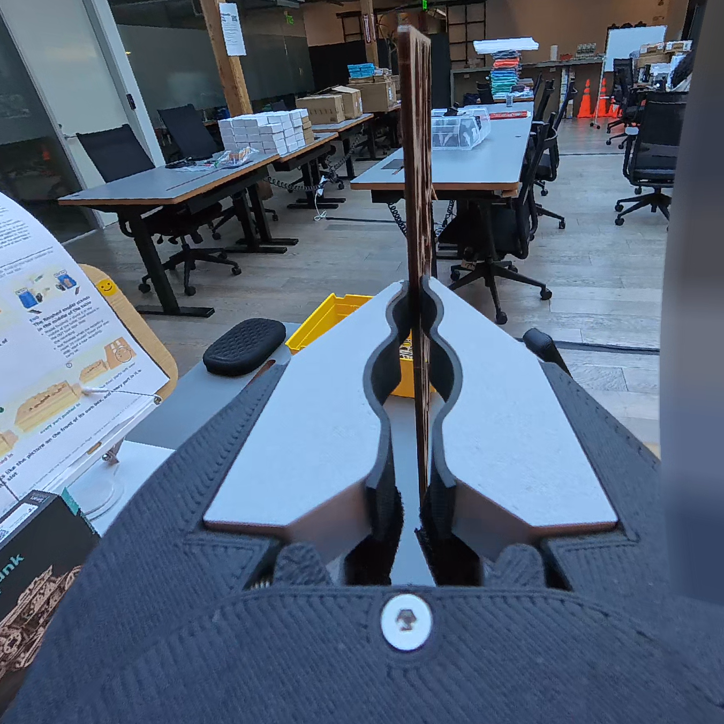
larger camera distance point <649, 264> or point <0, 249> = Point <649, 264>.
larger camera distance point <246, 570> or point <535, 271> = Point <535, 271>.
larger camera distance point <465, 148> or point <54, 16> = Point <54, 16>.
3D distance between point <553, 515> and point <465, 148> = 2.68 m.
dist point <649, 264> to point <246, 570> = 3.32 m.
